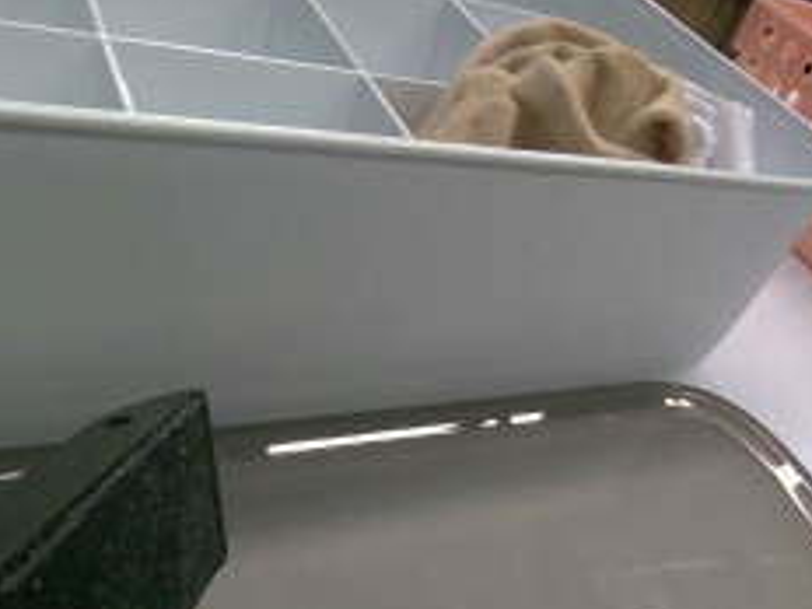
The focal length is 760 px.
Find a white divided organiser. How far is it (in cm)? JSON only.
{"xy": [201, 253], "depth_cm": 12.7}
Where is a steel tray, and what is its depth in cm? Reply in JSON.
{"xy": [467, 568], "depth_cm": 16.2}
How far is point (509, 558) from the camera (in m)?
0.168
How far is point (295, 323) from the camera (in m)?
0.148
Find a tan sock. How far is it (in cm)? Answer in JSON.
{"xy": [561, 96], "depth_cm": 17.4}
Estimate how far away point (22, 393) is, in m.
0.133
